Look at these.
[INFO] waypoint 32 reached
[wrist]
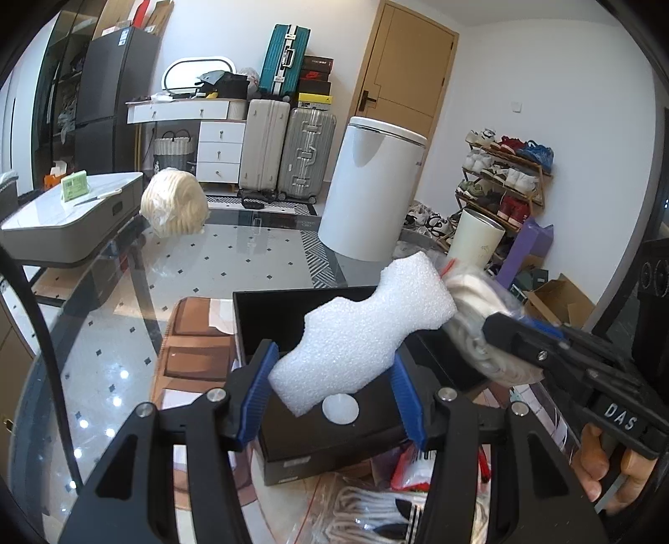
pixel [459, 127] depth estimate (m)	1.90
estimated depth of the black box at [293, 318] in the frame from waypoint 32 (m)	0.20
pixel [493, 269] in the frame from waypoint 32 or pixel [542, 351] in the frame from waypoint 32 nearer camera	pixel [542, 351] in the frame from waypoint 32
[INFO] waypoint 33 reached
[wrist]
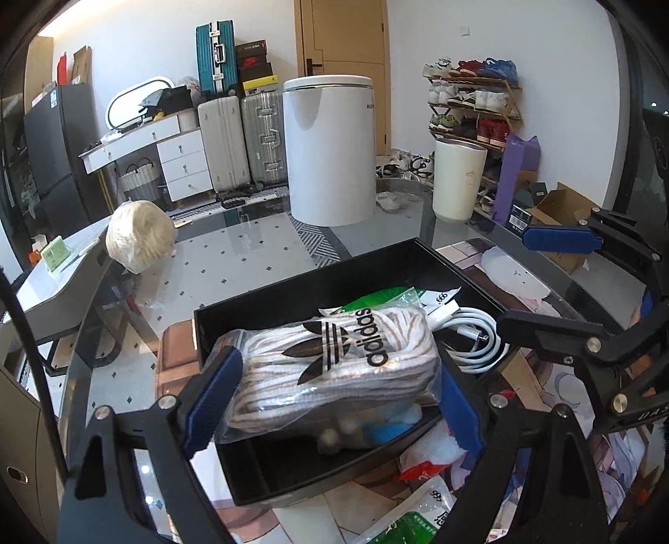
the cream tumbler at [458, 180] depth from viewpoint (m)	0.33
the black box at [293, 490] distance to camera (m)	0.07
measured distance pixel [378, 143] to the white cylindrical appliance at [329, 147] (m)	2.49
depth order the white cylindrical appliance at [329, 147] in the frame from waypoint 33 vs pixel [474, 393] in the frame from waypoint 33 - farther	white cylindrical appliance at [329, 147] in the frame from waypoint 33
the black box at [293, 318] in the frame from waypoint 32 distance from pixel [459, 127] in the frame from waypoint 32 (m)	2.54
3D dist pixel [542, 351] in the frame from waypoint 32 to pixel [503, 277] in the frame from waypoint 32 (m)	1.54
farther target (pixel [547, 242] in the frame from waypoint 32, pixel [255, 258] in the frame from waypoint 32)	pixel [547, 242] in the frame from waypoint 32
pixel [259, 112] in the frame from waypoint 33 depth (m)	1.46
